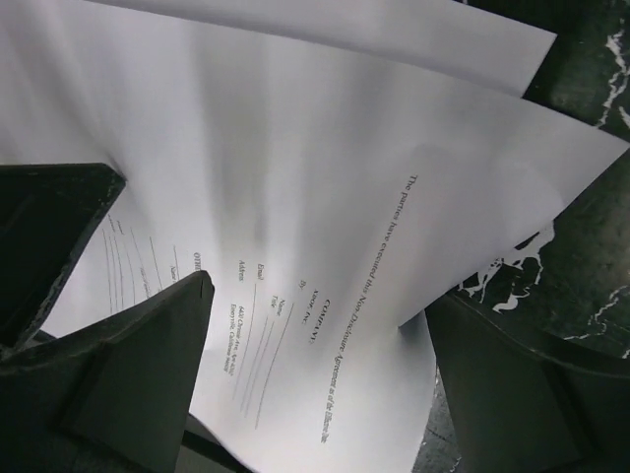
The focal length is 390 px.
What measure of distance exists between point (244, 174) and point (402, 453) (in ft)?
0.493

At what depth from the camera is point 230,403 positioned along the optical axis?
0.223 meters

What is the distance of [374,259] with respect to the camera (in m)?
0.150

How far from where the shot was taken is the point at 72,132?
185mm

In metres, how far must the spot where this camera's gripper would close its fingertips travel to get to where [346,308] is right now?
0.022

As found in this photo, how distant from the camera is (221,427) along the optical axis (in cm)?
23.3

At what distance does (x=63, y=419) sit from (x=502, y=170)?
129mm

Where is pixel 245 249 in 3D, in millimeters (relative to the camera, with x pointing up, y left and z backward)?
(-4, 33, -175)

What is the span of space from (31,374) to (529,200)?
0.442ft

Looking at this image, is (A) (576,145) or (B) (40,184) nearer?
(A) (576,145)

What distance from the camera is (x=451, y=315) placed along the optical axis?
122 millimetres

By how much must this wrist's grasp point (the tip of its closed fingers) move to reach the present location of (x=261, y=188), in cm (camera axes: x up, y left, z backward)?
(4.1, 2.2, -0.8)

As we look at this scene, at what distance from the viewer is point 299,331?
181mm

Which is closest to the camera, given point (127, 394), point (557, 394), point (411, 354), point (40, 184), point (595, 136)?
point (557, 394)

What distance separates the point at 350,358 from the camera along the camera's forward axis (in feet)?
0.567

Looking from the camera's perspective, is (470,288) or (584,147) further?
(470,288)

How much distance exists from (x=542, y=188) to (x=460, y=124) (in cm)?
3.3

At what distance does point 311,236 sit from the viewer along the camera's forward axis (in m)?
0.158

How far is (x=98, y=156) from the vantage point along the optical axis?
18.4cm

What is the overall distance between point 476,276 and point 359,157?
62 mm

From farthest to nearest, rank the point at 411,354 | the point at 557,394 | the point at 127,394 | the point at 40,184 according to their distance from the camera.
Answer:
1. the point at 411,354
2. the point at 40,184
3. the point at 127,394
4. the point at 557,394

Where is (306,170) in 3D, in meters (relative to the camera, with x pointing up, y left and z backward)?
(0.027, 0.005, -0.147)

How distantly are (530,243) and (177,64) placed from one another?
5.73 inches

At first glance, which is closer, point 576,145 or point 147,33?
point 576,145

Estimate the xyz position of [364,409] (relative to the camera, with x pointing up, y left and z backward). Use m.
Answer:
(-0.080, -0.022, -0.182)

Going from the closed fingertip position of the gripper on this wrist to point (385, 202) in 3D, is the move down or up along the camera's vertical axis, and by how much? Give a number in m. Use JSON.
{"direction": "up", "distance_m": 0.033}

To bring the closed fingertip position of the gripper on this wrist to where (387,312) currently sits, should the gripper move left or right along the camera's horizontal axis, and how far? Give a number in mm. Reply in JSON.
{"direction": "right", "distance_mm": 30}
